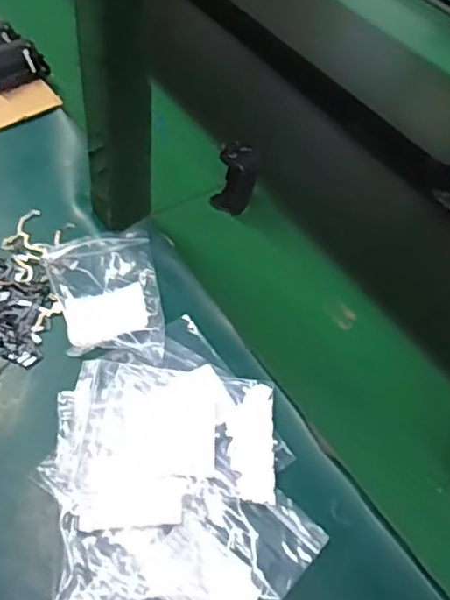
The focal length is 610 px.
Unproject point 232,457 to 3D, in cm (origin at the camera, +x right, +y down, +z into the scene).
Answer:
(0.5, 11.4, 45.8)

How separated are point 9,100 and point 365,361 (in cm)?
49.5

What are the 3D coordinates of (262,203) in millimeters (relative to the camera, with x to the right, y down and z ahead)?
(40, -106, 665)

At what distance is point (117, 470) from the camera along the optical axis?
1.459ft

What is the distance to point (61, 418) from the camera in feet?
1.51

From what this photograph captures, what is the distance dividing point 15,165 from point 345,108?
0.43 m

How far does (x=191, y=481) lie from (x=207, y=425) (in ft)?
0.15

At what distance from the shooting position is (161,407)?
0.47 metres

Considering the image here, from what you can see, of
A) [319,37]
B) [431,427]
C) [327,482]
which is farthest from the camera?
[319,37]

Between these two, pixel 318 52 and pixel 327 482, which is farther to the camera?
pixel 318 52

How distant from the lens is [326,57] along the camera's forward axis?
1263 millimetres

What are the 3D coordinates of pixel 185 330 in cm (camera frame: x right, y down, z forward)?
(-3.4, 2.6, 52.4)

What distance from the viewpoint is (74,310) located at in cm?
52.2

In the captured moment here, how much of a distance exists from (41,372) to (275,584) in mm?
233

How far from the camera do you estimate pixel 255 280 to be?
586 millimetres

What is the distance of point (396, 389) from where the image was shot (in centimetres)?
53.2

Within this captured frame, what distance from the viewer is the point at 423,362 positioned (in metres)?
0.55

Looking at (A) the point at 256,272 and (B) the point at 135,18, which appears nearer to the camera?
(B) the point at 135,18

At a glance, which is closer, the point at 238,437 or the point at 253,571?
the point at 253,571

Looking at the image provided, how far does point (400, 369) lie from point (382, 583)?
180 mm

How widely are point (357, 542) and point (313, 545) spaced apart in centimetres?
3.1

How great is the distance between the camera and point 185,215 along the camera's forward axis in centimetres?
61.0

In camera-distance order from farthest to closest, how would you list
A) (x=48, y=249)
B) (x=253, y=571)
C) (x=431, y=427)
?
(x=48, y=249) → (x=431, y=427) → (x=253, y=571)
